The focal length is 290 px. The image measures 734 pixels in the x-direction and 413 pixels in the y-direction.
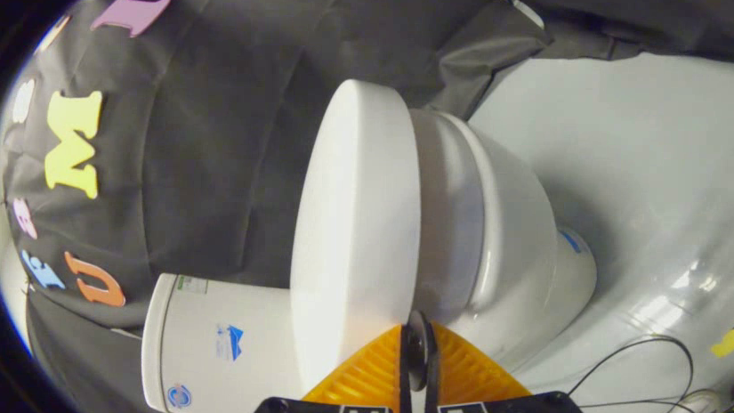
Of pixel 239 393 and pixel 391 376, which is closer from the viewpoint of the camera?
pixel 391 376

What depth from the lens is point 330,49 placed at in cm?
73.4

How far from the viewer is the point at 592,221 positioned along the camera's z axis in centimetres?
41.2

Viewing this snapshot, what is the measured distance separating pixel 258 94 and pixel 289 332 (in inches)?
28.73

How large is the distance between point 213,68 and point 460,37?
0.770 m

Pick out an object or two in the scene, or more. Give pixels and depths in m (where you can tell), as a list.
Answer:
- lid [355, 228]
- toilet bowl [523, 244]
- tank [211, 347]: 0.382 m

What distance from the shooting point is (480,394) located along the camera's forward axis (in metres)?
0.072

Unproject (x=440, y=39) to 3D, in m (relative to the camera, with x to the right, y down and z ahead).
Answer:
(0.207, -0.616, 0.745)

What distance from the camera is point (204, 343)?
38.4 centimetres

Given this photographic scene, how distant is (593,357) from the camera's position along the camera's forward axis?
30.3cm

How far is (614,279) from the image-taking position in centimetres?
33.5

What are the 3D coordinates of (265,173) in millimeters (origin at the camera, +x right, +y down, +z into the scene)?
(-340, -126, 905)

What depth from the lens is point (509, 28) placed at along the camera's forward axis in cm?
66.3

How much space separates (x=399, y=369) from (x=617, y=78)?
28.66 inches

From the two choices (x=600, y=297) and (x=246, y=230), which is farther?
(x=246, y=230)

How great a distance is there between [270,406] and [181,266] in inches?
45.03

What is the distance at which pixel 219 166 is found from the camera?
0.830 m

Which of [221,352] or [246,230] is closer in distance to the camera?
[221,352]
